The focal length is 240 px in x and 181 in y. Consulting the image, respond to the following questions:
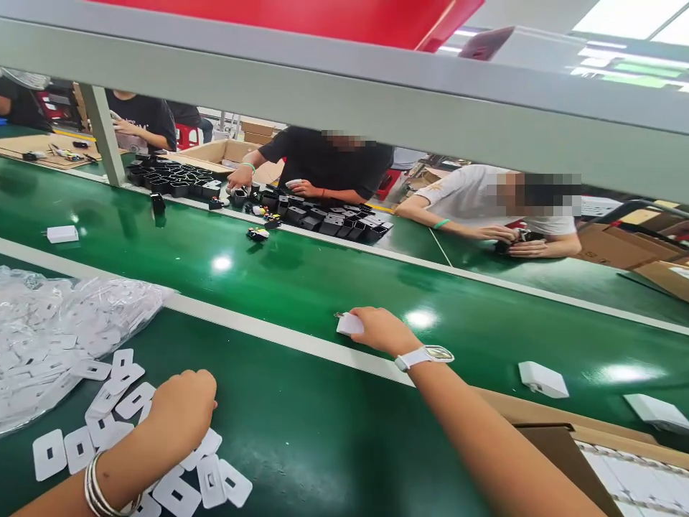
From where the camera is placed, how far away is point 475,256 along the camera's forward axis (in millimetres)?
1160

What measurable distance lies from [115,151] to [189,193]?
26.6cm

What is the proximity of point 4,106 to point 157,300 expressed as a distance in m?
1.479

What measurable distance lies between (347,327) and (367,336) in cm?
6.5

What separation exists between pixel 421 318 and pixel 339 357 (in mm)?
296

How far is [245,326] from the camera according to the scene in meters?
0.402

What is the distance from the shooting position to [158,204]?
55.4 centimetres

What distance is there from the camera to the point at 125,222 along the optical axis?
73.4 cm

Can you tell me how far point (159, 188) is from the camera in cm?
61.5

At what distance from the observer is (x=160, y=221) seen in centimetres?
59.6

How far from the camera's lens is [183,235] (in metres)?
0.770

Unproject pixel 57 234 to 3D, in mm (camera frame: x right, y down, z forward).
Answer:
(-614, -73, 336)

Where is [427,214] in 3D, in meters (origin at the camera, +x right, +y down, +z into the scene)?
(0.308, -0.244, 1.199)

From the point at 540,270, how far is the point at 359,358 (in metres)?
0.910

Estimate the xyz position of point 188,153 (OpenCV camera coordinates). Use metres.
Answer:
(-0.772, -0.737, 1.040)

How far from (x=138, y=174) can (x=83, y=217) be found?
0.410 m

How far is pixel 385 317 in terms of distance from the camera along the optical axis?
436 mm

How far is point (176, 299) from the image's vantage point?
36.5 centimetres
